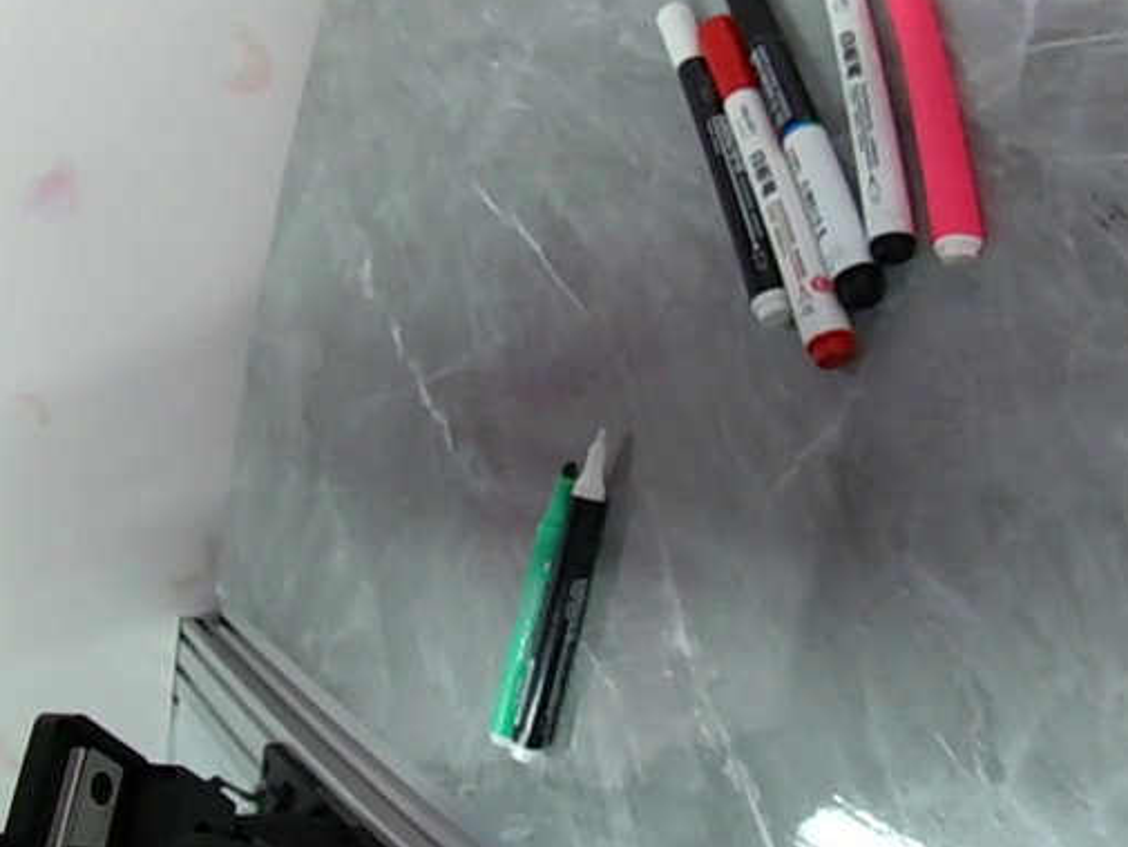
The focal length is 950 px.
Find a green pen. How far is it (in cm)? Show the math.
Pixel: (532, 602)
Endpoints: (500, 746), (565, 465)
Span in the image = sqrt((565 - 500)^2 + (746 - 465)^2) = 288 px
True span: about 12.0 cm
Depth = focal length * true span / span in the image = 950 * 12.0 / 288 = 39.6 cm
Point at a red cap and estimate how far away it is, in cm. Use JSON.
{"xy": [718, 41], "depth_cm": 32.6}
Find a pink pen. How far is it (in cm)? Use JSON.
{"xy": [954, 211], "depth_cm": 24.6}
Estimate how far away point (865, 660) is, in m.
0.27
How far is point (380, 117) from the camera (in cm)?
56.8
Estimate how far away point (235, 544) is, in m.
0.67
